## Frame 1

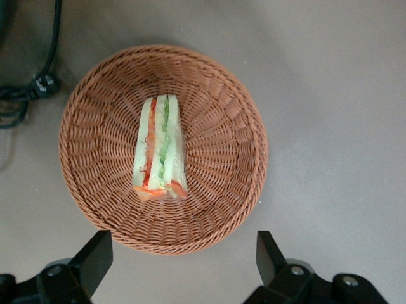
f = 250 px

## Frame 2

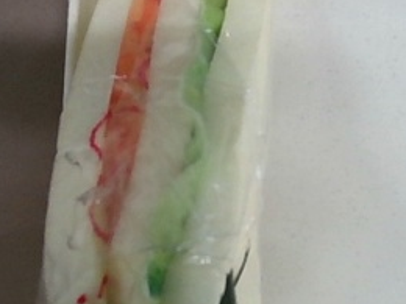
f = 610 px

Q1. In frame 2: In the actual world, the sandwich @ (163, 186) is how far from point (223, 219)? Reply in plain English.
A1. It's about 0.014m.

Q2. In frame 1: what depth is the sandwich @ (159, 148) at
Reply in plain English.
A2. About 0.288m.

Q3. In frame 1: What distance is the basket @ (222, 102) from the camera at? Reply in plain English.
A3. Approximately 0.348m.

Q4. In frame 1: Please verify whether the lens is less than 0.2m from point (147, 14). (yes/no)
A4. no

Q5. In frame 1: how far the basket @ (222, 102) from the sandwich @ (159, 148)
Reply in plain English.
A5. My estimate is 0.119m.

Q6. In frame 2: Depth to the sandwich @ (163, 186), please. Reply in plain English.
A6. Approximately 0.126m.

